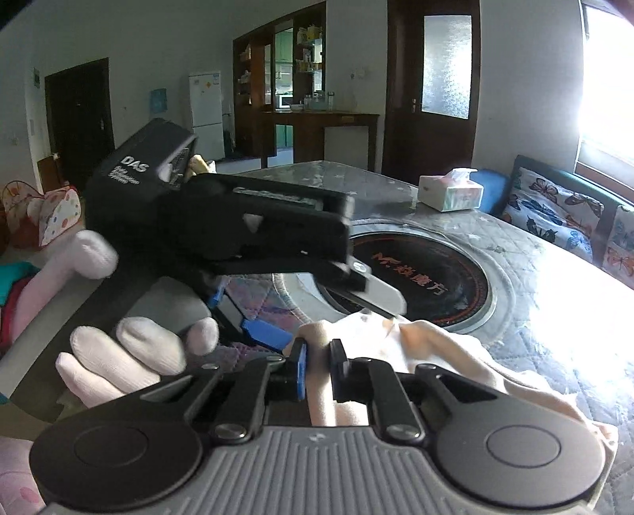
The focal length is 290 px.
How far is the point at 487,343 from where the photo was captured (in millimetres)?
258

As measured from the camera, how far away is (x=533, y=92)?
124.7cm

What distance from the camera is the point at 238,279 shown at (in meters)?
0.348

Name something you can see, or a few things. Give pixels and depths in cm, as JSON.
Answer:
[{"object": "cream garment", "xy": [428, 356], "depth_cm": 22.2}, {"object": "quilted table cover", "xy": [528, 277], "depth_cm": 35.6}]

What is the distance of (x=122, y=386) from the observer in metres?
0.104

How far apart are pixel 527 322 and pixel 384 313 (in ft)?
0.819

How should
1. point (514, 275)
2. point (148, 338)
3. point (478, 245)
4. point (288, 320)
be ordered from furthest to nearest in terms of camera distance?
point (478, 245) → point (514, 275) → point (288, 320) → point (148, 338)

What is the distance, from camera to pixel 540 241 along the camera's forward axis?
0.463 meters

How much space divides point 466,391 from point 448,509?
44mm

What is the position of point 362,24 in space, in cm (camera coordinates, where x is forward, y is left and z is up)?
(199.0, -43.1, 232.3)

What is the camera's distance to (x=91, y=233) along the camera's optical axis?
111 mm

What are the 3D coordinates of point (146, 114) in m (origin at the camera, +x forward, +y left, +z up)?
(3.356, 2.518, 2.356)

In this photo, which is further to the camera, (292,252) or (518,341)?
(518,341)

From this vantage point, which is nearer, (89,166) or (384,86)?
(384,86)

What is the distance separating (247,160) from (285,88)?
126.6 cm

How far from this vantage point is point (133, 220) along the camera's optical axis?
0.122m

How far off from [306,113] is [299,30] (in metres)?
1.559

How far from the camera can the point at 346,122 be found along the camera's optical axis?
7.662ft
